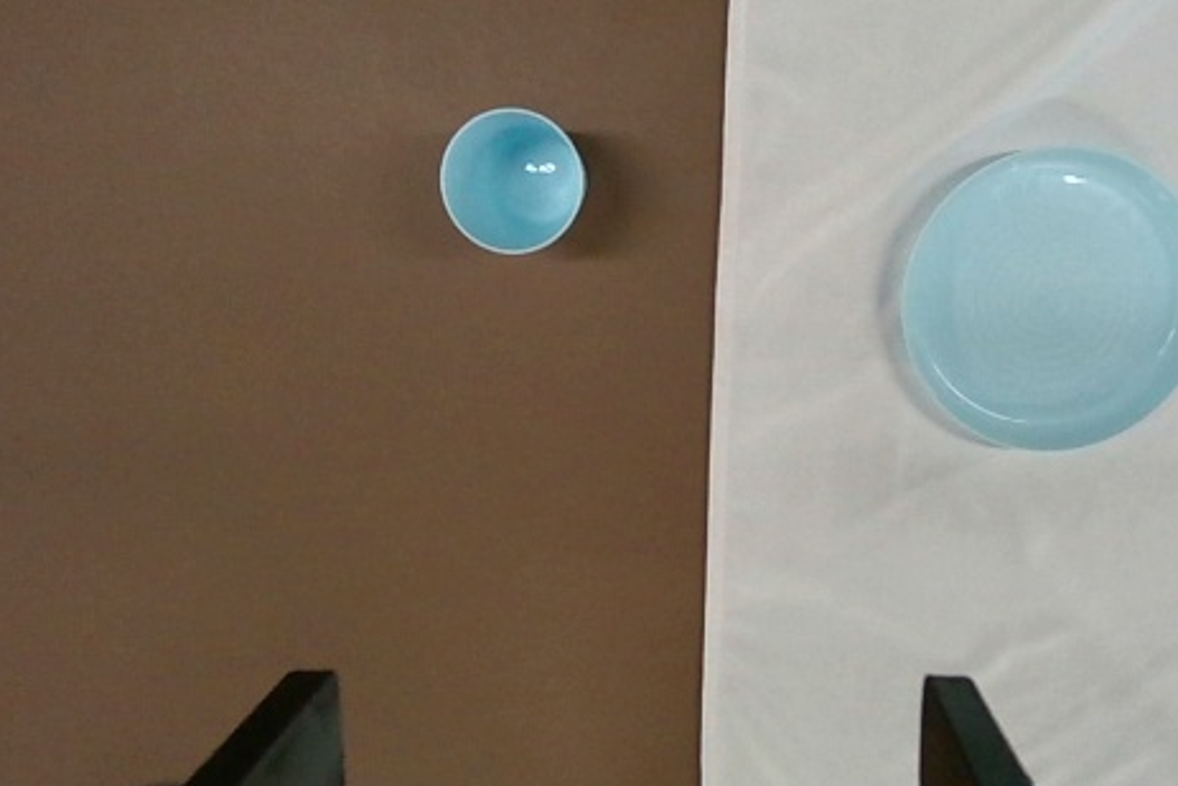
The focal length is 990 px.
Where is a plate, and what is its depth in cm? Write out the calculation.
Position in the image: (1054, 303)
Opposite edges: (1055, 148), (1055, 448)
Span in pixels = 448 - 148 = 300 px
Actual span ≈ 18.5 cm
Depth = focal length * actual span / span in pixels = 990 * 18.5 / 300 = 61.0 cm
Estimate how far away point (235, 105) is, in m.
0.60
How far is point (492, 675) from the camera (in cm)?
66.2
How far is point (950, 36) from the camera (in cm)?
58.1
